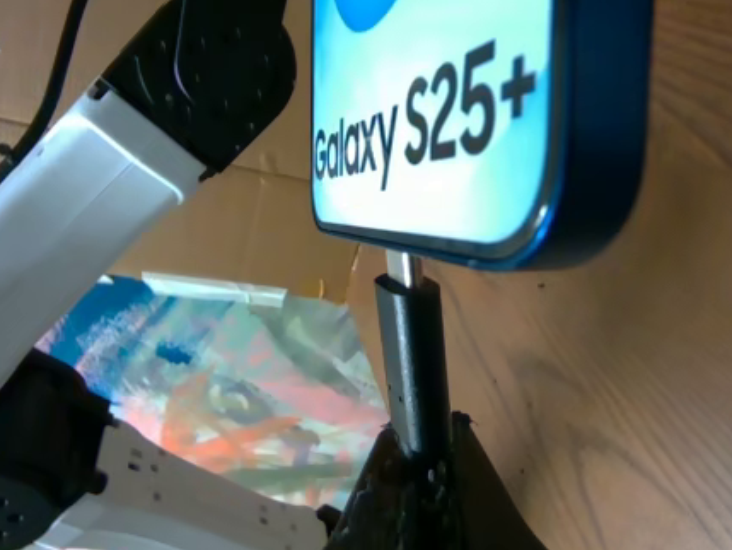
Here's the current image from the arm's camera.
> So how far away from us is point column 720, row 513 in this picture?
Options: 28.5cm | 201.2cm | 54.7cm | 104.9cm
28.5cm
> Give the depth of point column 135, row 128 relative to the camera.
Options: 21.8cm | 45.0cm | 92.8cm
21.8cm
> I want to know how far point column 596, row 335 is from point column 19, row 429.
Options: 36.0cm | 21.5cm
36.0cm
> I want to know how far point column 720, row 513 is from point column 135, row 128.
Options: 34.2cm | 68.9cm | 138.8cm | 17.0cm
34.2cm
> Which one's nearer, point column 596, row 335 or point column 123, row 149?
Options: point column 596, row 335 | point column 123, row 149
point column 123, row 149
> am i right that point column 521, row 436 is further from camera than point column 149, row 120
Options: Yes | No
Yes
